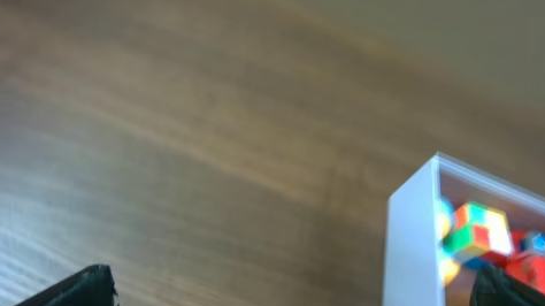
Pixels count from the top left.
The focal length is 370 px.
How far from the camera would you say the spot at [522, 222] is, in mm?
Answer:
about 404 millimetres
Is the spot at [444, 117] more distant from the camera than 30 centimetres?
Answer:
yes
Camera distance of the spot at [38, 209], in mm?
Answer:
about 327 millimetres
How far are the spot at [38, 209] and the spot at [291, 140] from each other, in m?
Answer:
about 0.264 metres
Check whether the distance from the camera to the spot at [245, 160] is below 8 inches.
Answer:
no
